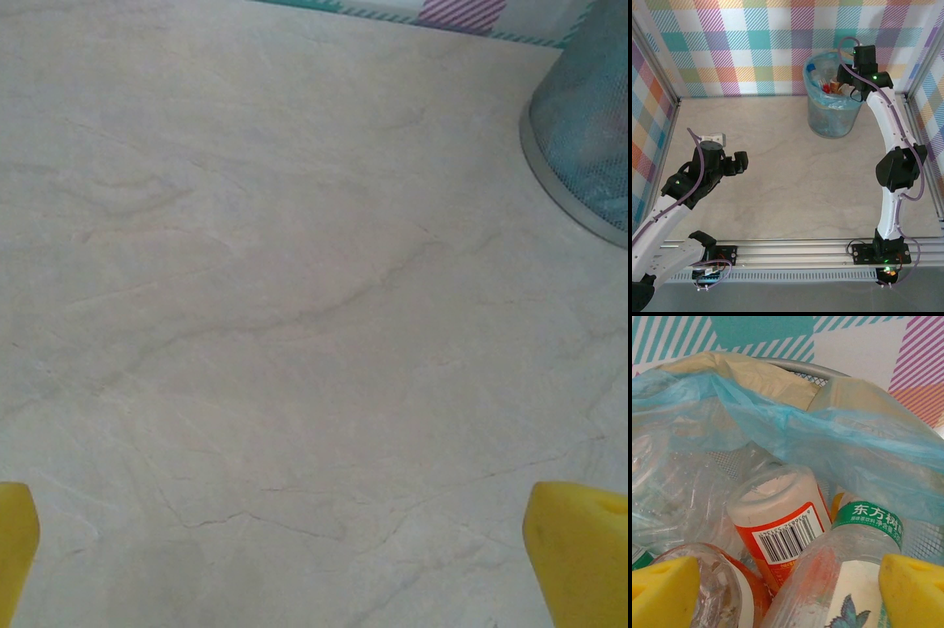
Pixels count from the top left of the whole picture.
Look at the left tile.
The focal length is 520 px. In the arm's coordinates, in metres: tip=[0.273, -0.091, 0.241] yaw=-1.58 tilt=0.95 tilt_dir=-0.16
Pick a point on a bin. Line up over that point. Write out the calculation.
Bin: pixel (618, 144)
Going straight down, the gripper lands at: (198, 558)
Gap right in the image ~ 0.287 m
Gap up in the image ~ 0.278 m
Image right, in the arm's axes = (cos(yaw), sin(yaw)) = (cos(-1.58), sin(-1.58)) = (-0.009, -1.000)
Image up, in the arm's axes = (-sin(yaw), cos(yaw)) = (1.000, -0.009)
Move = gap right * image right + gap up * image up = 0.287 * (-0.009, -1.000) + 0.278 * (1.000, -0.009) = (0.275, -0.290) m
Goal = tip + move = (0.273, -0.091) + (0.275, -0.290) = (0.548, -0.381) m
Distance to move = sqrt(0.275**2 + (-0.290)**2) = 0.400 m
Already lined up (within 0.02 m)? 0.400 >= 0.02, so no
